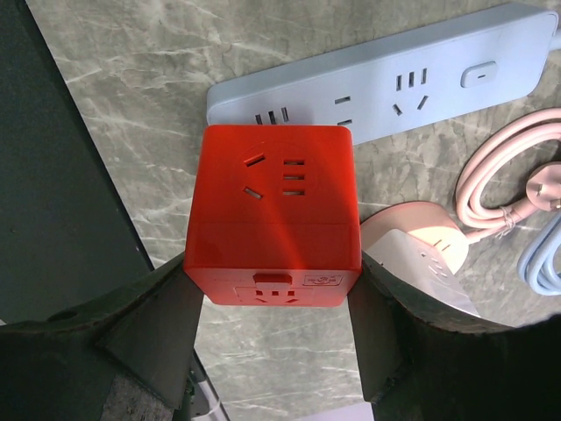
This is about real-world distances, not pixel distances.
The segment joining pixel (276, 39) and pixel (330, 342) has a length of 33.9 cm.
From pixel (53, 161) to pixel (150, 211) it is 6.0 cm.
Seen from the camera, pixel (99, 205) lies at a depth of 20.7 cm.
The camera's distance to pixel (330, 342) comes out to 40.2 cm.
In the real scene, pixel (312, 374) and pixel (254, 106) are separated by 40.1 cm, point to point.
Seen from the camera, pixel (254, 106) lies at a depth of 15.9 cm.
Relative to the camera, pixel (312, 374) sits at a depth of 45.6 cm.
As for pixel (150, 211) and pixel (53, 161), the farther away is pixel (150, 211).
